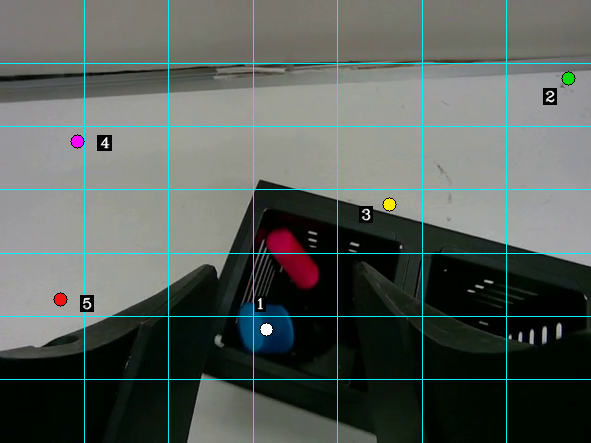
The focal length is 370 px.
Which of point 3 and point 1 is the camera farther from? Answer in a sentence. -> That's point 3.
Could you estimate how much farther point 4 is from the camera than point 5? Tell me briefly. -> Just about 6.8 cm.
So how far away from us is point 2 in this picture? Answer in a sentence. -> It's 39.6 cm away.
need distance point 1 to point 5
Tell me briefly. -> Roughly 23.5 cm in a straight line.
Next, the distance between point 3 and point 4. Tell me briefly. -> Approximately 33.0 cm.
